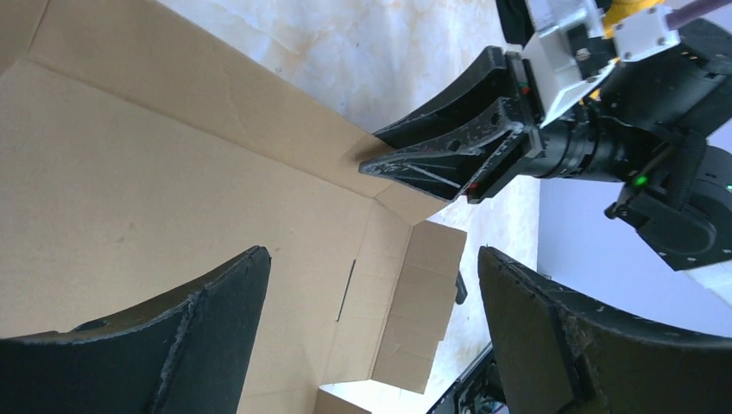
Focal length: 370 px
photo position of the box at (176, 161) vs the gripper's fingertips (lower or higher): Higher.
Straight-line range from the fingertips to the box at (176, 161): 15 cm.
